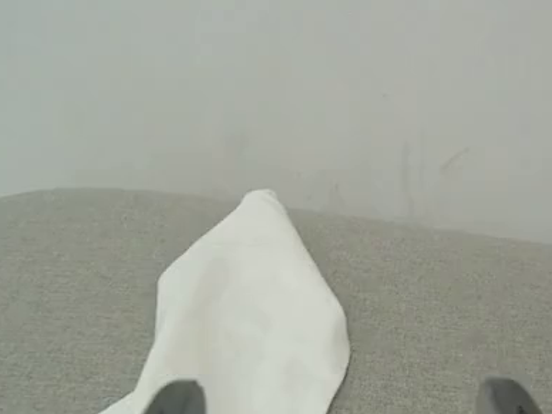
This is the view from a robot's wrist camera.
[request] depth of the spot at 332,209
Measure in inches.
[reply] around 24.9 in
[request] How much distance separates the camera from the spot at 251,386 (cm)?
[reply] around 28.5 cm
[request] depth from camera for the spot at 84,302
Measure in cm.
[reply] around 35.9 cm
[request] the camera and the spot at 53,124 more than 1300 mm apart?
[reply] no
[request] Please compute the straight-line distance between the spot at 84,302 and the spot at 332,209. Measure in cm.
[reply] around 31.3 cm
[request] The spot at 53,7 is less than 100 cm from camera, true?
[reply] yes
